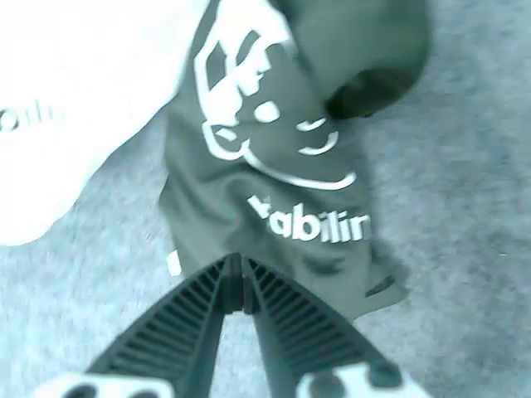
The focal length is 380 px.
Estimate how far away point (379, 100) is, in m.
0.192
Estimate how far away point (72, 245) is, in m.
0.221
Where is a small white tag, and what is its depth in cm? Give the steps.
Pixel: (172, 260)
Edges: (171, 253), (176, 275)
Size in pixels = sqrt((176 - 171)^2 + (275 - 253)^2) = 23 px
Actual size ≈ 1.4 cm
Depth = focal length * actual size / size in pixels = 380 * 1.4 / 23 = 23.1 cm
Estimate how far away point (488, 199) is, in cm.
23.0
